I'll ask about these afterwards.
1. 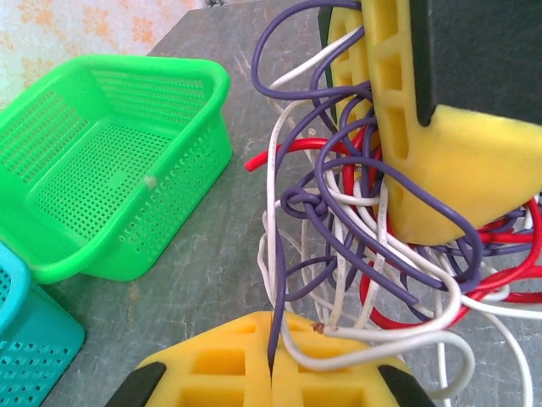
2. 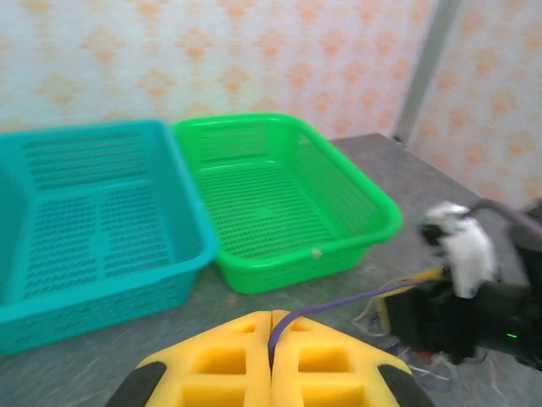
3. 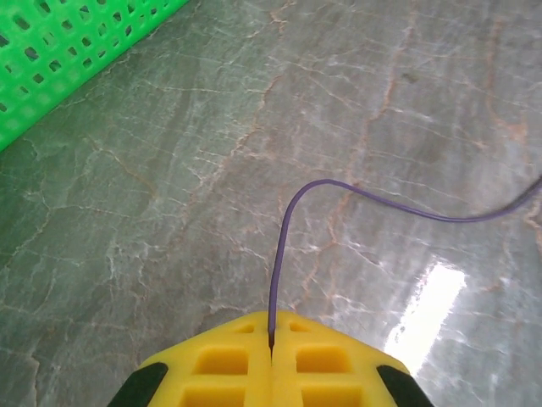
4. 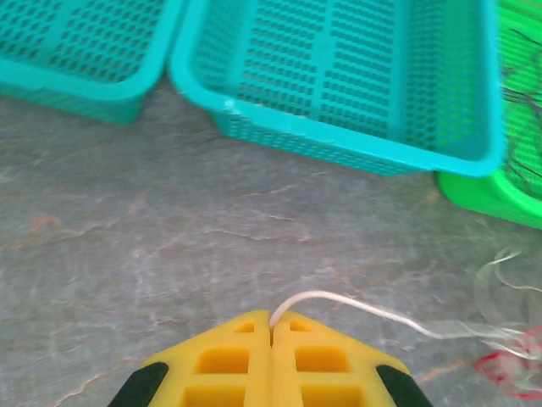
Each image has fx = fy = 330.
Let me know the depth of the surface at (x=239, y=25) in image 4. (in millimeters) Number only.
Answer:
348
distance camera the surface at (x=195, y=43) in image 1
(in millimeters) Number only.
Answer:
618
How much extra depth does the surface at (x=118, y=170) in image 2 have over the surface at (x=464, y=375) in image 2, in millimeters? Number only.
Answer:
202
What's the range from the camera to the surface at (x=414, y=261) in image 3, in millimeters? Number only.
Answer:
149
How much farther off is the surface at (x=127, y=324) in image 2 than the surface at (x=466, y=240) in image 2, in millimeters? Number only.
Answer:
109
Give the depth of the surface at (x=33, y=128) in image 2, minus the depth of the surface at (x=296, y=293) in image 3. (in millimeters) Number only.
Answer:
373
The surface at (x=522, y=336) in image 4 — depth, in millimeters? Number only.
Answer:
340
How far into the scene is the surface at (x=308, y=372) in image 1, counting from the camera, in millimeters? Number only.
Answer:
64
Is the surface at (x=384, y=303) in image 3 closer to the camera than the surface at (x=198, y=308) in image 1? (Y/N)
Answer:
Y
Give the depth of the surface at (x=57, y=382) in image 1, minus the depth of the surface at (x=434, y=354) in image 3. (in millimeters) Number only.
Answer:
163
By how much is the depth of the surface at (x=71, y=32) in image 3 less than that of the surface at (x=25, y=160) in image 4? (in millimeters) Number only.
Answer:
174
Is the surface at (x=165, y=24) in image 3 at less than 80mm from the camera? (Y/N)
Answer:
N
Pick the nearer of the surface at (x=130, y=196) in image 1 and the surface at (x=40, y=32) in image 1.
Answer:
surface at (x=130, y=196) in image 1
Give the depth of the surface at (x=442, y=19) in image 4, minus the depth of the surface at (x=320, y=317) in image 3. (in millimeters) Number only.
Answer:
211
